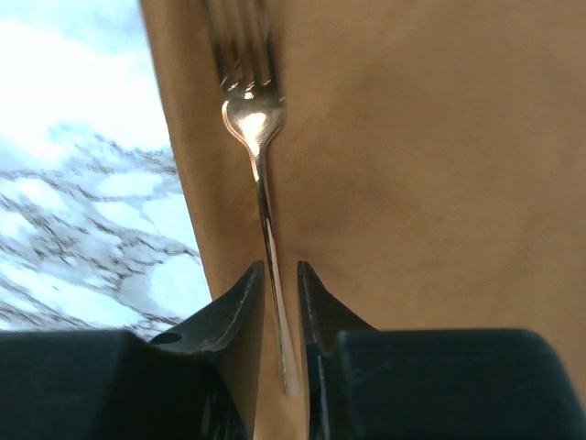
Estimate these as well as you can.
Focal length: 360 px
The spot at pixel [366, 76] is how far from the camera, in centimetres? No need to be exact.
13
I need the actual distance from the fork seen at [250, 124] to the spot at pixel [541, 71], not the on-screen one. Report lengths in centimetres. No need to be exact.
11
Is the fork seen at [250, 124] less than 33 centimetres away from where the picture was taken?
yes
